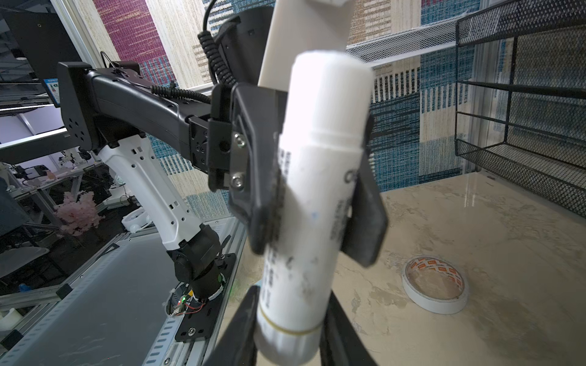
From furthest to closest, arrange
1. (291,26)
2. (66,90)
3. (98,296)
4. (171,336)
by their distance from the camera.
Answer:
(98,296) > (171,336) > (66,90) > (291,26)

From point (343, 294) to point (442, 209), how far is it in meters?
0.34

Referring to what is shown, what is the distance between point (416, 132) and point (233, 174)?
26.84 inches

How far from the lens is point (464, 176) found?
0.60 metres

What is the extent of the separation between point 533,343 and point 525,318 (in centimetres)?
3.2

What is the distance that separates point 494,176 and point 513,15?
37.3 centimetres

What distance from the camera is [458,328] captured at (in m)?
0.29

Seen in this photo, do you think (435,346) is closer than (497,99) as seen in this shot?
Yes

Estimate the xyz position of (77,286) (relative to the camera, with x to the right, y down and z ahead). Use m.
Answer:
(-0.614, 0.288, 0.593)

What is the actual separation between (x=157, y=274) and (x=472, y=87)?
3.270 ft

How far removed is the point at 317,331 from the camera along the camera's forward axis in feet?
0.23

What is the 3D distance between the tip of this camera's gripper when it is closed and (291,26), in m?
0.13

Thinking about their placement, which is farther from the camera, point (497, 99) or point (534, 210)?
point (497, 99)

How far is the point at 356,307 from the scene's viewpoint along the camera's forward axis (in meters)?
0.35

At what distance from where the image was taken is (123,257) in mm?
667

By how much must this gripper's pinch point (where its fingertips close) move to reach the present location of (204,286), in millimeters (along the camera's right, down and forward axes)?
(-173, 152, 327)

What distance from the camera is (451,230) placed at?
445mm

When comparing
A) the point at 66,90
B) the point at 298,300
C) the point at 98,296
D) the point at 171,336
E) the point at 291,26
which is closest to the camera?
the point at 298,300

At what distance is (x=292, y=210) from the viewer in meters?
0.06

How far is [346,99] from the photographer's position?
0.05 meters

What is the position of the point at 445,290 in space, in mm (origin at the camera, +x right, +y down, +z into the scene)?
(257, 171, 341)

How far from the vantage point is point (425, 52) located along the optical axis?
49.9 centimetres

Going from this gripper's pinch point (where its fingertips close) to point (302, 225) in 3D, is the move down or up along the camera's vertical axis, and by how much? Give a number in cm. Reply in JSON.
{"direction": "up", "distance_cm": 3.9}

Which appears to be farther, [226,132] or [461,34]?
[461,34]

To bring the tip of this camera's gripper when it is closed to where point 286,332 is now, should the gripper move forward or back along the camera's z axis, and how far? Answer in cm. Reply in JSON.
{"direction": "back", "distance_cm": 2.9}

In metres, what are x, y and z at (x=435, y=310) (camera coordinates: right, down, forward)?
(0.221, 0.185, 0.313)

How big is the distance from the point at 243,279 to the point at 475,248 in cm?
47.6
